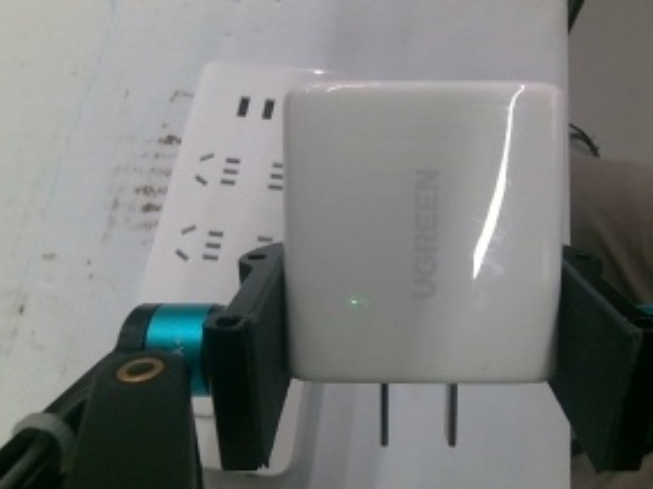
### Suppose a depth sensor's output is colored so far things are bright and near things are dark. Which of the power strip located at column 221, row 203 or the white charger plug located at column 426, row 161 shows up darker?
the white charger plug

### If the white charger plug located at column 426, row 161 were dragged vertically to the bottom of the photo, would the bottom-right quarter contain it?
yes

### In pixel coordinates, is x of the white charger plug located at column 426, row 161 minus x of the power strip located at column 221, row 203 positive or negative?
positive

### Would the lens need a shorter focus distance for the power strip located at column 221, row 203 than for the white charger plug located at column 426, row 161?
no

